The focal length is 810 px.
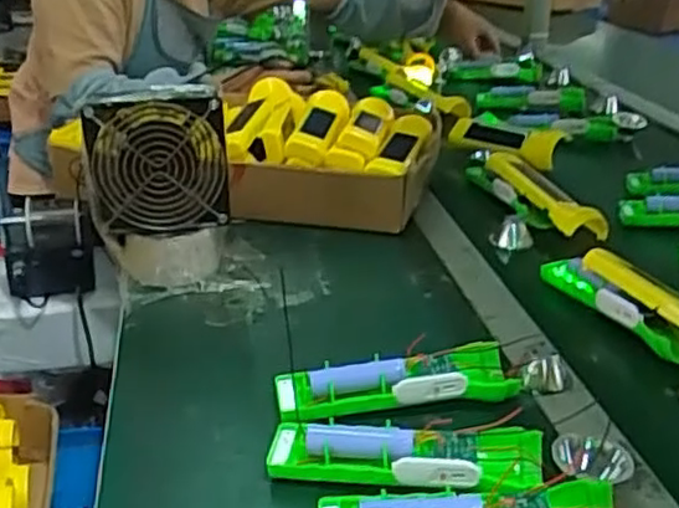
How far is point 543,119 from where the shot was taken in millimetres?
1113

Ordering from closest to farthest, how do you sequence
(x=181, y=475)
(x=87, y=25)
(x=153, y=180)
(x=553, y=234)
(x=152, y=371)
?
(x=181, y=475) → (x=152, y=371) → (x=153, y=180) → (x=553, y=234) → (x=87, y=25)

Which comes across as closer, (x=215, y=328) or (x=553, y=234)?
(x=215, y=328)

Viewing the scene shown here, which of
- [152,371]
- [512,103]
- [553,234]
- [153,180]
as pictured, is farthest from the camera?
[512,103]

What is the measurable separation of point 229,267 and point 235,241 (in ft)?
0.198

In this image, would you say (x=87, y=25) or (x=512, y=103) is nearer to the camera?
(x=87, y=25)

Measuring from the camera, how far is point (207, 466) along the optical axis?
0.520 meters

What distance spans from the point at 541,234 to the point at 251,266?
313 millimetres

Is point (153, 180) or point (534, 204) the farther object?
point (534, 204)

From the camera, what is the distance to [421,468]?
0.471 meters

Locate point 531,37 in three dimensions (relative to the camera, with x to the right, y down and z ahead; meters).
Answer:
(0.380, -0.428, 1.630)

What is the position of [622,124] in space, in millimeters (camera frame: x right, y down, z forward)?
(388, -177, 1136)

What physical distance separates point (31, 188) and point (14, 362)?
1.172 ft

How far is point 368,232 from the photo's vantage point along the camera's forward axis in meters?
0.833

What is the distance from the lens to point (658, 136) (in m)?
1.144

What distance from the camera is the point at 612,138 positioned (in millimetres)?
1141

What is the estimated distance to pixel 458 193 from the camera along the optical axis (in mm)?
1044

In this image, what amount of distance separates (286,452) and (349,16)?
1.124 m

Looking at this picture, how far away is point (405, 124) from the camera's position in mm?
935

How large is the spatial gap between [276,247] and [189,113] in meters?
0.183

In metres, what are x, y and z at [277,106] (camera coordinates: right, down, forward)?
(-0.071, -0.168, 0.914)

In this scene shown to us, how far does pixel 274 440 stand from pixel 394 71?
981 millimetres

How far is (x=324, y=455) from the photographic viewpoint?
0.493m
